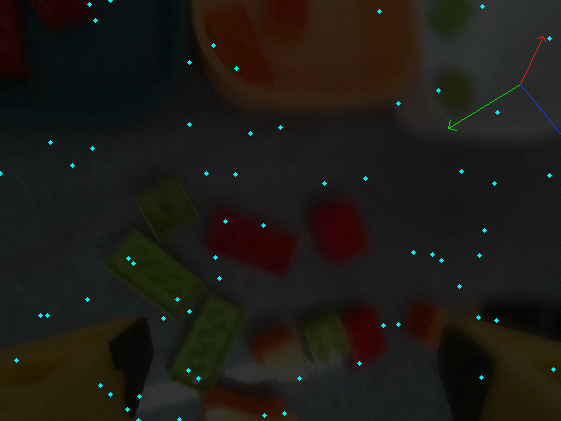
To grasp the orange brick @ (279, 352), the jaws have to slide left.
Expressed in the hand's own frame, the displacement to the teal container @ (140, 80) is 114 mm to the left, 36 mm up and 202 mm forward.
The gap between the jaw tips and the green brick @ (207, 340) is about 193 mm.
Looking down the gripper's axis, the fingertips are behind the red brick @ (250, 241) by 157 mm.
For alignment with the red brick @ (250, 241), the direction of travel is left.
